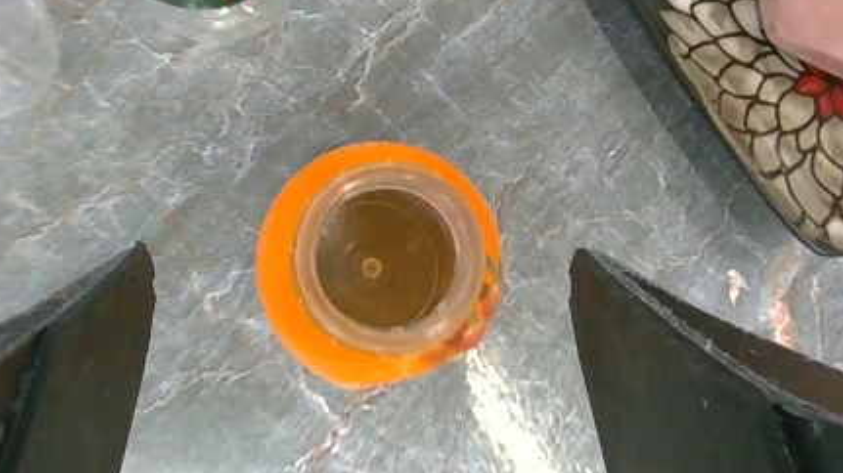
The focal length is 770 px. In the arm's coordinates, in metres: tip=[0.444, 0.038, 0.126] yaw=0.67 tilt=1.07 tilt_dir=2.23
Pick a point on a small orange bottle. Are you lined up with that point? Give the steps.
Small orange bottle: at (382, 239)
Spot straight below the gripper: (361, 273)
Error right in the image ≈ 0.004 m
Error up in the image ≈ 0.007 m
Image right, in the arm's axes = (cos(yaw), sin(yaw)) = (cos(0.67), sin(0.67)) = (0.784, 0.621)
Image up, in the arm's axes = (-sin(yaw), cos(yaw)) = (-0.621, 0.784)
Move = error right * image right + error up * image up = 0.004 * (0.784, 0.621) + 0.007 * (-0.621, 0.784) = (-0.001, 0.008) m
New position = tip + move = (0.444, 0.038) + (-0.001, 0.008) = (0.443, 0.046) m
Length of the move = sqrt((-0.001)^2 + 0.008^2) = 0.008 m
Lined up (within 0.02 m)? 0.008 < 0.02, so yes
